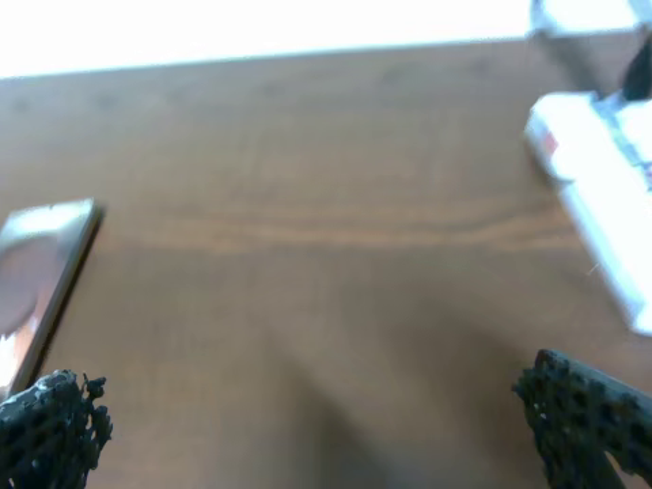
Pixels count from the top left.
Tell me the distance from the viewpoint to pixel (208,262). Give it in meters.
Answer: 0.287 meters.
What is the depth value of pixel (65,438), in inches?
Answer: 3.1 inches.
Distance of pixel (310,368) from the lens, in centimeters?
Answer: 22.8 centimeters.
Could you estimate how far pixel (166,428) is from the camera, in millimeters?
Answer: 208 millimeters.
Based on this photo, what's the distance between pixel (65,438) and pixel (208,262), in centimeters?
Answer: 21.2 centimeters.
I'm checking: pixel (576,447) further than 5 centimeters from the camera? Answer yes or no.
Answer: Yes.
